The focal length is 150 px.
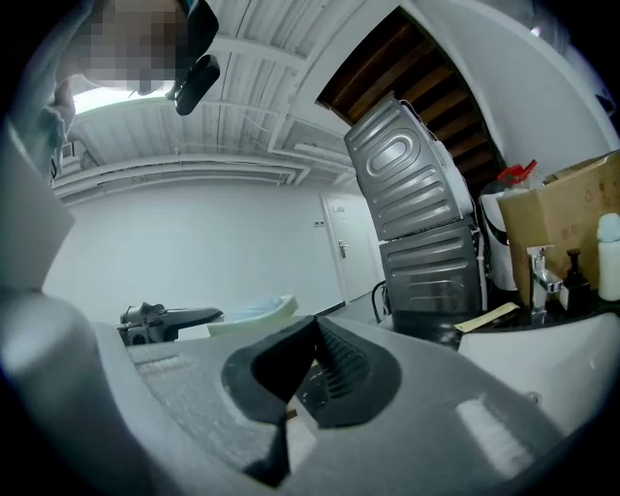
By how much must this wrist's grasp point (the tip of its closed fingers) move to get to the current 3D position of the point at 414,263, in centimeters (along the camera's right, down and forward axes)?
(57.5, 5.3, 61.8)

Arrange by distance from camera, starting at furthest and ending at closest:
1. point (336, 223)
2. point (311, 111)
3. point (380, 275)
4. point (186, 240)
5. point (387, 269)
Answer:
point (380, 275), point (336, 223), point (186, 240), point (311, 111), point (387, 269)

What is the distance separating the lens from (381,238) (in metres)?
0.90

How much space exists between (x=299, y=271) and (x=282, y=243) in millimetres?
523

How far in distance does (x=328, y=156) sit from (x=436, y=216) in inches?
83.54

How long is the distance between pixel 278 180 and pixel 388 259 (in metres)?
2.14

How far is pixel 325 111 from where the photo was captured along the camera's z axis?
1363 millimetres

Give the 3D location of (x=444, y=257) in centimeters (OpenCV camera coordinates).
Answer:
(65.2, 6.5, 58.4)

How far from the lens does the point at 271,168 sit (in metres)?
2.05

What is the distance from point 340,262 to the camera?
2.76 metres

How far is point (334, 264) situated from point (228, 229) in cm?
187.9

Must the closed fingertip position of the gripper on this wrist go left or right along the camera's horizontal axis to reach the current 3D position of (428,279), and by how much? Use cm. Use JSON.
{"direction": "right", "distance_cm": 63.0}

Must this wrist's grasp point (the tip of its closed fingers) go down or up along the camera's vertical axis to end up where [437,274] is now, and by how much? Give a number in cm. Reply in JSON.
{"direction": "down", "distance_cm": 10.5}

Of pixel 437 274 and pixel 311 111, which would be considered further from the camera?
pixel 311 111

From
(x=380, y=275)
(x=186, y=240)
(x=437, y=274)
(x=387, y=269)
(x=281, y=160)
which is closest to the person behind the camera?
(x=437, y=274)

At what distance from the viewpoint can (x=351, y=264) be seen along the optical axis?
2.89 m

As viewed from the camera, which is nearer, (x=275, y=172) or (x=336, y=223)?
(x=275, y=172)

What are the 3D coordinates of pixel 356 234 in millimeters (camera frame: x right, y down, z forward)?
(976, -203, 3158)

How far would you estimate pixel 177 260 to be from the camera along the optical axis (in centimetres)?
146.6

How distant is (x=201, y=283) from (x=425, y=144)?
2.46m

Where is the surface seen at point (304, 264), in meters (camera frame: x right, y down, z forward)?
(-0.132, 0.341, 2.371)

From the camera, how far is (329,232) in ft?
9.11

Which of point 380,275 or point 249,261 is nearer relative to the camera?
point 249,261

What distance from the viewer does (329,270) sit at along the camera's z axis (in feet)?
8.52

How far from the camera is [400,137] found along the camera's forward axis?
0.66m

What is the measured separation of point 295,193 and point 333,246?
1.22 m

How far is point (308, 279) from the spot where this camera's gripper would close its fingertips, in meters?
2.31
